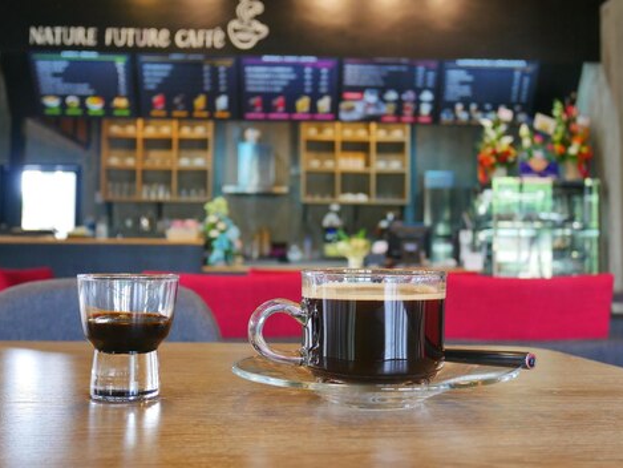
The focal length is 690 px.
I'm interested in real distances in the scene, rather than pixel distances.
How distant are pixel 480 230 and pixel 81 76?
13.3 feet

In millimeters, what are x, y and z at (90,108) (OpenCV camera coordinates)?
(-2128, -1212, 6718)

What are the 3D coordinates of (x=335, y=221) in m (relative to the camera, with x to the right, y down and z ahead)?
(0.30, -0.16, 8.60)

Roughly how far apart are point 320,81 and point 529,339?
4.61 metres

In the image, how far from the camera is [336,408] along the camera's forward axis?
622mm

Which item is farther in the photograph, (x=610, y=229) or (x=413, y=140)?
(x=413, y=140)

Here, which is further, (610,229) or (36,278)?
(610,229)

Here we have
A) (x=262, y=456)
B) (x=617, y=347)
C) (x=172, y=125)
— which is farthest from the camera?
(x=172, y=125)

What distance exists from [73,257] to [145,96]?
70.5 inches

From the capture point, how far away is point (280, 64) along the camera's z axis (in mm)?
6611

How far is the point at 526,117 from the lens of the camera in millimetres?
6891

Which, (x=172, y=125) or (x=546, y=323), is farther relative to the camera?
(x=172, y=125)

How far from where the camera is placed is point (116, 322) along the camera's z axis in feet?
2.23

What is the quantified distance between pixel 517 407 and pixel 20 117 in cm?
765

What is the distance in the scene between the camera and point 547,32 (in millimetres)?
6080

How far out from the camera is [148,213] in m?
8.66

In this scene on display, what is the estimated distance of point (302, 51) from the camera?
19.5 ft

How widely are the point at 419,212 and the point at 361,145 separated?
3.71 ft

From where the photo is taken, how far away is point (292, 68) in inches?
261

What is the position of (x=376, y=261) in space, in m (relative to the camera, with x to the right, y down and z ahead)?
(0.62, 0.26, 6.58)

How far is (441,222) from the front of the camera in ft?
27.3

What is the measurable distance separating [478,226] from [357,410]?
5997mm

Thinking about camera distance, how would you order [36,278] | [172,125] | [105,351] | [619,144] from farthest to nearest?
[172,125], [619,144], [36,278], [105,351]
